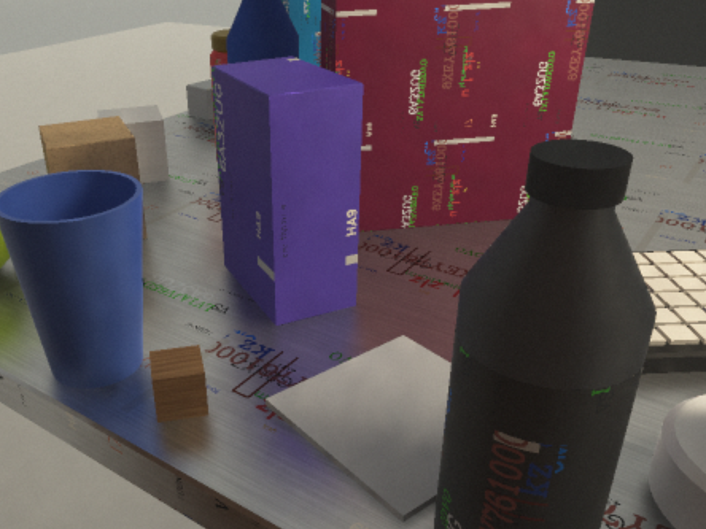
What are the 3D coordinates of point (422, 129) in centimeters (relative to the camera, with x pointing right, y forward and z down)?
(5.2, 56.5, -10.5)

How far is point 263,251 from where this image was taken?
44.9 centimetres

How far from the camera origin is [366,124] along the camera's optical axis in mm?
552

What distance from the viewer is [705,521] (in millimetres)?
302

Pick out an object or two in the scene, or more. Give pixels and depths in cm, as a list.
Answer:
- block (178, 383): 35.9 cm
- bottle (543, 378): 23.7 cm
- cup (80, 269): 34.8 cm
- box (290, 183): 41.8 cm

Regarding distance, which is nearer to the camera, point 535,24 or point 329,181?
point 329,181

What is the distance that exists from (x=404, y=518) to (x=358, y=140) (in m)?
0.220

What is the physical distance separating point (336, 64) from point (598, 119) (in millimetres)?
480

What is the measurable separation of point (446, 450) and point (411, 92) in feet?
1.094

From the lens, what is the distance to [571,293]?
23.1 cm

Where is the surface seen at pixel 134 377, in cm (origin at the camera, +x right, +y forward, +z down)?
(-12.8, 40.2, 6.6)

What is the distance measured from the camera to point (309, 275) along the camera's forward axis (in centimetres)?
45.3

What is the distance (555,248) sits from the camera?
23.3 centimetres

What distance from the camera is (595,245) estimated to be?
232mm

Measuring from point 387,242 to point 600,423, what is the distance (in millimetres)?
341

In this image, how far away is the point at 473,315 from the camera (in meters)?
0.248
